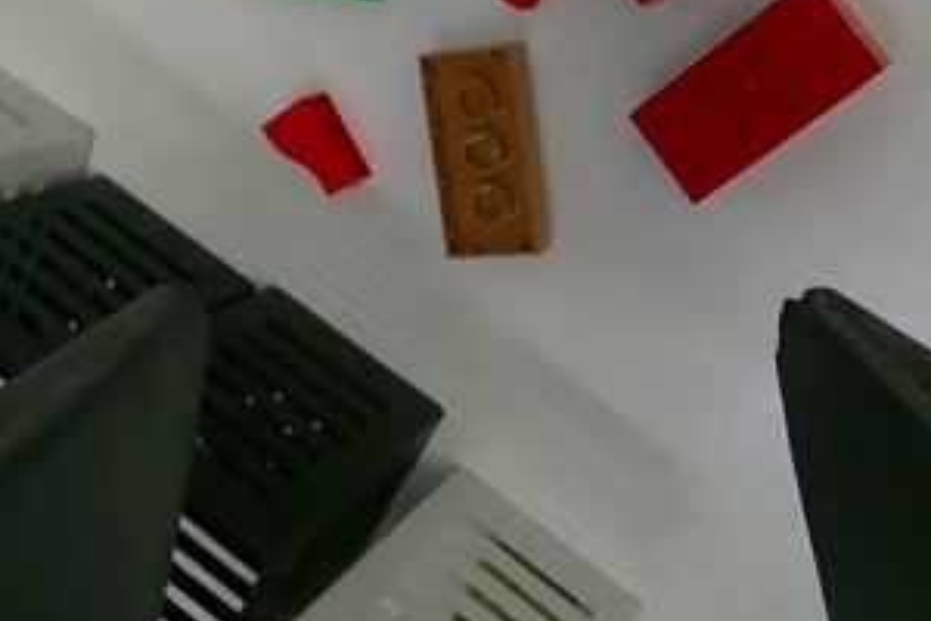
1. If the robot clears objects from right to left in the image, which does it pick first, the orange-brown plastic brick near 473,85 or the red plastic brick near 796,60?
the red plastic brick
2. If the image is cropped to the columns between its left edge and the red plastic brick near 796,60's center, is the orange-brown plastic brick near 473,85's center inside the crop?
yes
